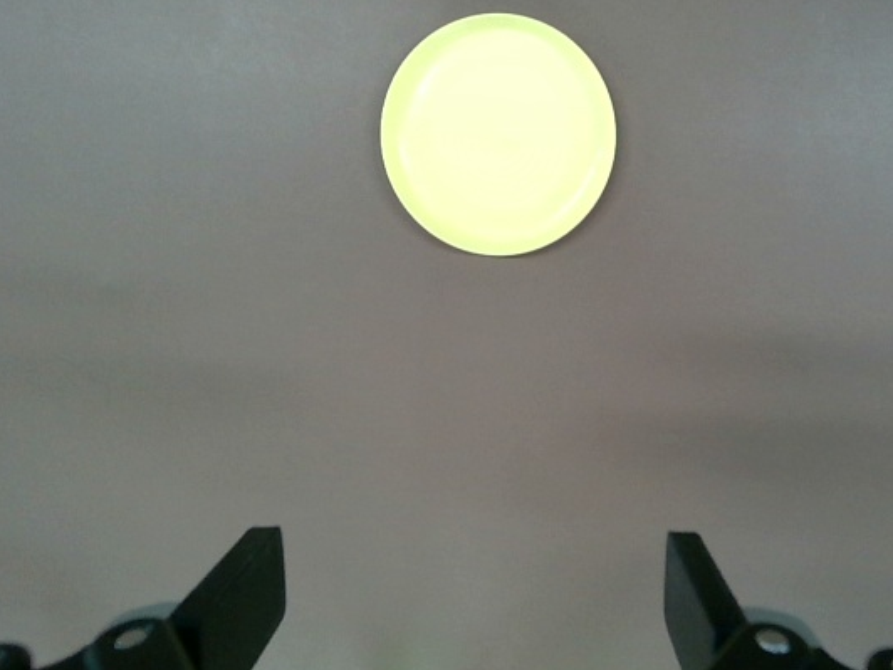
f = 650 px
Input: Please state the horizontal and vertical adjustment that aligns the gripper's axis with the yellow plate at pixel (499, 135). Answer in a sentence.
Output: Move 0.01 m to the left and 0.16 m up.
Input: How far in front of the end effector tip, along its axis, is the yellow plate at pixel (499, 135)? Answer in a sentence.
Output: It's 0.38 m.
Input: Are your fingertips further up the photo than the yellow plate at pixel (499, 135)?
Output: No.
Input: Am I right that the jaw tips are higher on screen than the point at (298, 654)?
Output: Yes.
